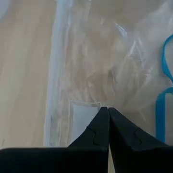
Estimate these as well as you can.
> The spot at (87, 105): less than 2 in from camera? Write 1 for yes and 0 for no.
0
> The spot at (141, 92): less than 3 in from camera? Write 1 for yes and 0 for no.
0
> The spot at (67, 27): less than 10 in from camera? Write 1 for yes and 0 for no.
1
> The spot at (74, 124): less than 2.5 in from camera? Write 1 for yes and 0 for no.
0
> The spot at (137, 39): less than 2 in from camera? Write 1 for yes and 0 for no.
0
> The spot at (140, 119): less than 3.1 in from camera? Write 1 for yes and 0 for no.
0
